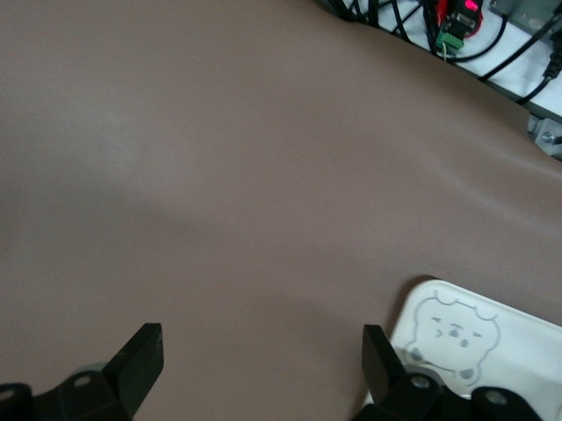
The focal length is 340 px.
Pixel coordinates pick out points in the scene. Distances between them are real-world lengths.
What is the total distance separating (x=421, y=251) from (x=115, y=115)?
1.198ft

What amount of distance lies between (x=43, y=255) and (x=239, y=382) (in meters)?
0.252

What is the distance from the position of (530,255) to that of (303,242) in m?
0.261

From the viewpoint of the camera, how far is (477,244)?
382 millimetres

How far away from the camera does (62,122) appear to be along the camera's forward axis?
36.0 centimetres

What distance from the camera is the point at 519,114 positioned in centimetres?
38.0

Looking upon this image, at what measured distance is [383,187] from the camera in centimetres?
37.6

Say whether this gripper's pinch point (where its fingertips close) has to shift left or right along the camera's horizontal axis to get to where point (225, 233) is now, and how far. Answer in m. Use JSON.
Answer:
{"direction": "left", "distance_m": 0.053}

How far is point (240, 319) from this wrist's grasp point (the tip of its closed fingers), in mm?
217

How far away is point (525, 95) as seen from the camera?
15.22 inches

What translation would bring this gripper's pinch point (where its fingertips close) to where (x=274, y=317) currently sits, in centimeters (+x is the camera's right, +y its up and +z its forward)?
(0.0, -5.1, 20.8)

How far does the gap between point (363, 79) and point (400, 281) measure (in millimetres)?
228

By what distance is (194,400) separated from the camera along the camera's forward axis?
1.212 ft

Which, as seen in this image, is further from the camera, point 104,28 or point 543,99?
point 543,99

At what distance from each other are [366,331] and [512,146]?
35.0cm

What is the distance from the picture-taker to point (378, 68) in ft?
1.225

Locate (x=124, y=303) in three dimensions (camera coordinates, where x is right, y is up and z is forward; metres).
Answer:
(-0.172, -0.097, 0.365)

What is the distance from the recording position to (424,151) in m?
0.377

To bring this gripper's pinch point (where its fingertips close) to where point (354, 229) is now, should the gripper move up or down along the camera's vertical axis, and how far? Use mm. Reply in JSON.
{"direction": "up", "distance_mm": 46}

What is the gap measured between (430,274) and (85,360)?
1.278 feet

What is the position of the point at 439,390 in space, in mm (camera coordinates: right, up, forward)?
(46, -53, 101)

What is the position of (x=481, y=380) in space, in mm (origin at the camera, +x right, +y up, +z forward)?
(224, -188, 381)

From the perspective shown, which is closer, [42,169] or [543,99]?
[42,169]

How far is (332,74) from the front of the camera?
37.2cm
